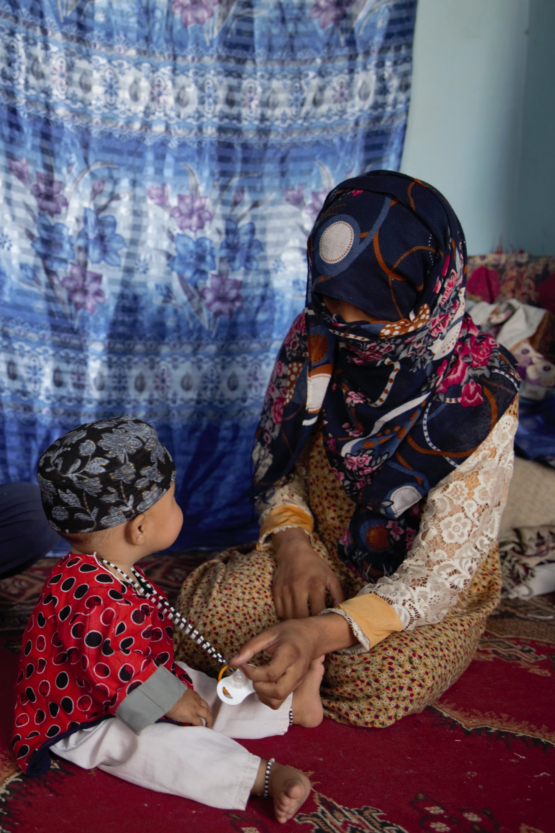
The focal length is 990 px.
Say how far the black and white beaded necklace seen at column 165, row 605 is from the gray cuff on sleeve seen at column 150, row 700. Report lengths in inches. approx. 5.3 in
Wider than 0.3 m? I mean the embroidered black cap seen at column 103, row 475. no
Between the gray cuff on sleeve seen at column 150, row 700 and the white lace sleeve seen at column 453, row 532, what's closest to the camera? the gray cuff on sleeve
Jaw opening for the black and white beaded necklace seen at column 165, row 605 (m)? approx. 0.012 m
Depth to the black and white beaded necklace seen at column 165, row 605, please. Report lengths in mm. approx. 1217 mm
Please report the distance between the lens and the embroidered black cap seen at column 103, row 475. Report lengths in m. approx. 1.148 m
